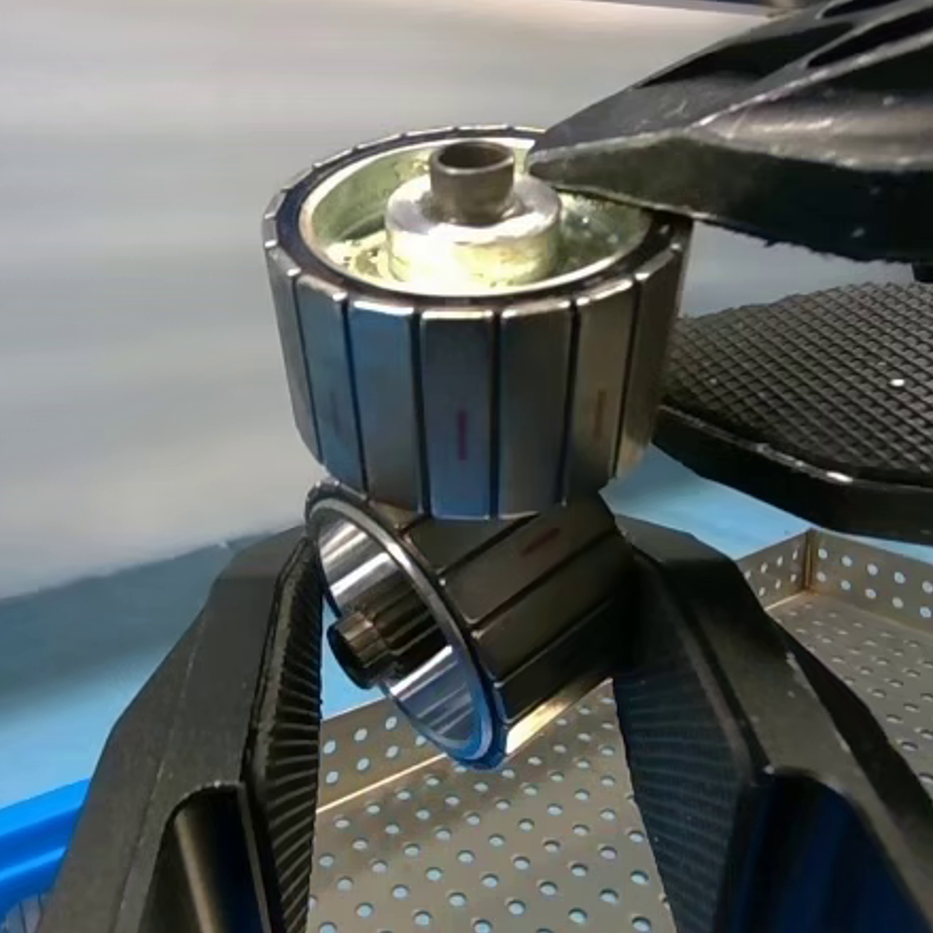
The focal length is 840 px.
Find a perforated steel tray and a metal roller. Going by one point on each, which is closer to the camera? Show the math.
Perforated steel tray: pixel (431, 845), depth ≈ 32.6 cm
Metal roller: pixel (478, 314), depth ≈ 6.4 cm
Compare the depths: 6.4 < 32.6
Closer: metal roller
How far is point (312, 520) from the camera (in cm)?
9.5
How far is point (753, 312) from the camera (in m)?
0.105
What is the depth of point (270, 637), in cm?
7.2
